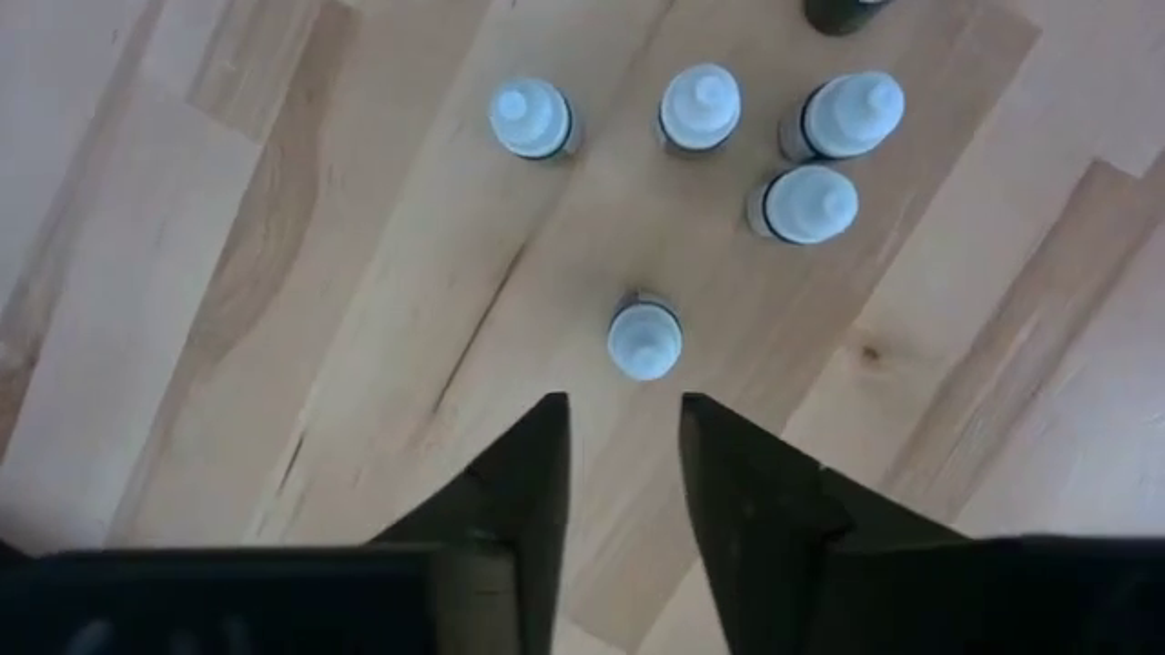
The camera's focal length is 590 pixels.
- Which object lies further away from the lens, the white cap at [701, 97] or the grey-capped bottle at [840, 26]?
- The grey-capped bottle, I'd say.
